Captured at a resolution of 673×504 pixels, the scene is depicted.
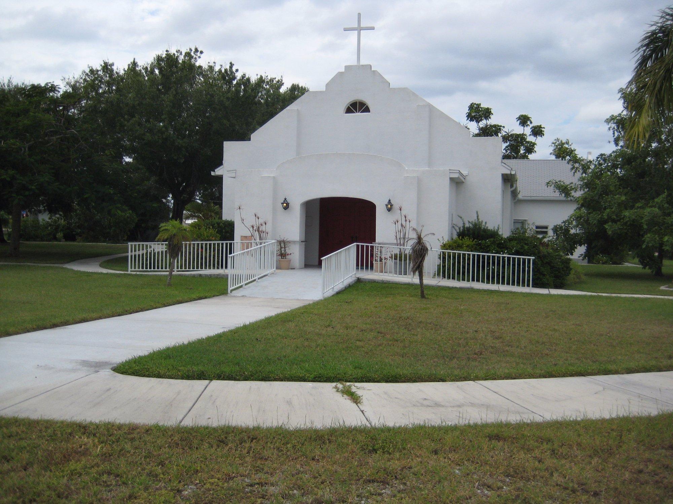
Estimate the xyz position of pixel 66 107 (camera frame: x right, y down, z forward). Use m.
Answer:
(-11.23, -6.04, 23.17)

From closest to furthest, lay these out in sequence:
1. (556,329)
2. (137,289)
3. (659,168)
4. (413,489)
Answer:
(413,489) → (556,329) → (137,289) → (659,168)

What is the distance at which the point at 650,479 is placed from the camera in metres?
3.85

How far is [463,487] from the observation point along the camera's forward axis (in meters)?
3.71

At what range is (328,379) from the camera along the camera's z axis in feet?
20.5

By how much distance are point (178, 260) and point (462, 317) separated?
449 inches

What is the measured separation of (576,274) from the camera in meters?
19.5

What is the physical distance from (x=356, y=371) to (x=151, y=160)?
88.4 feet

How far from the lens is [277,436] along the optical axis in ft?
14.6

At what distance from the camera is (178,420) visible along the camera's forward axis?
4.80m

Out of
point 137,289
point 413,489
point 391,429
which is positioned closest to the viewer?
point 413,489

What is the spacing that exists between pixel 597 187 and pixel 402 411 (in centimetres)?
1942

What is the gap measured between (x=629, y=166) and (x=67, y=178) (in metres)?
22.3

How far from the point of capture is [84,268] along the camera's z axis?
20391 mm

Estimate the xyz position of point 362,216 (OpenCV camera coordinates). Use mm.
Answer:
(957, -1320, 20719)

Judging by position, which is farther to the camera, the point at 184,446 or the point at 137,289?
the point at 137,289

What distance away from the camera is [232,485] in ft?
12.1

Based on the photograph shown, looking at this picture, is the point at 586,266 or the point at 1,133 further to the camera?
the point at 586,266

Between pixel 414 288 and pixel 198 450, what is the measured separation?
36.5ft

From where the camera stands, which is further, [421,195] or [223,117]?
[223,117]

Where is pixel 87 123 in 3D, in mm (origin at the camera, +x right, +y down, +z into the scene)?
(-10306, -5309, 23047)

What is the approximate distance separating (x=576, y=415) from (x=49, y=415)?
475cm

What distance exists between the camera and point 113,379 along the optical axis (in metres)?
5.97
